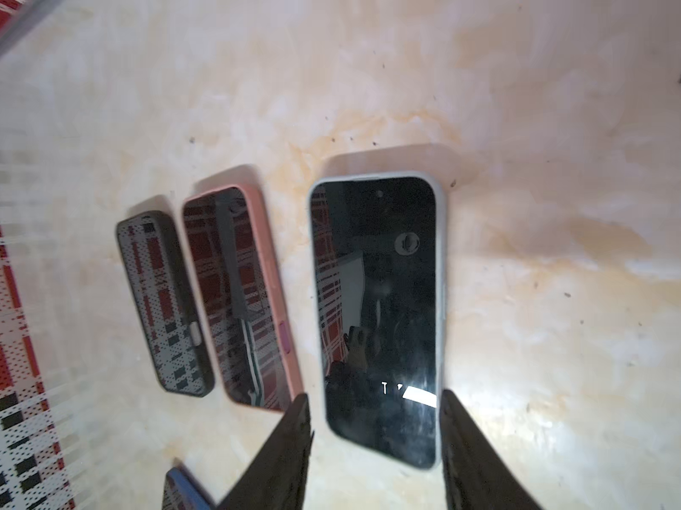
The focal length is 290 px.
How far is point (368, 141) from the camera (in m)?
0.15
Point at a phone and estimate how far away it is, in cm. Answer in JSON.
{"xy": [376, 216], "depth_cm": 14.1}
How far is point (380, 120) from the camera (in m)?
0.14
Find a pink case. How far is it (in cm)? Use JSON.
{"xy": [262, 236], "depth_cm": 18.1}
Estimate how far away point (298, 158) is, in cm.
16.8
